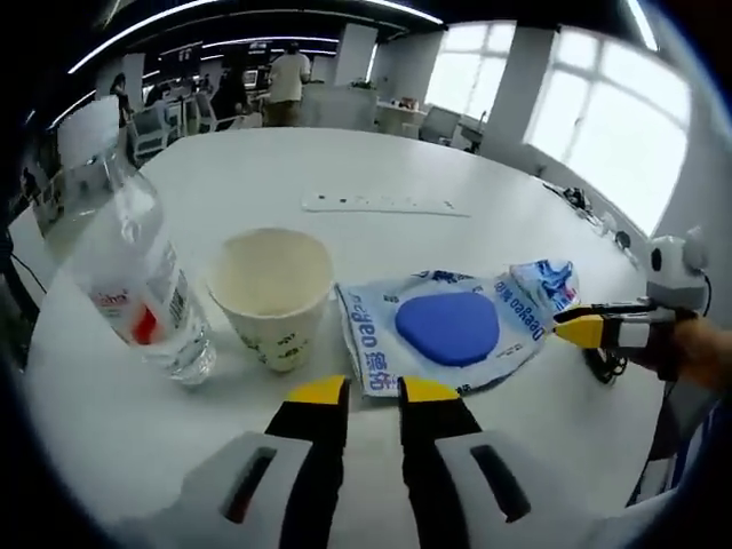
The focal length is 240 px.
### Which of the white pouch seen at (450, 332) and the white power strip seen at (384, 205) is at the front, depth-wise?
The white pouch.

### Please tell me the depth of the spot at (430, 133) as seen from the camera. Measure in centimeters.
256.0 centimetres.

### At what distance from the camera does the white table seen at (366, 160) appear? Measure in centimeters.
52.6 centimetres.

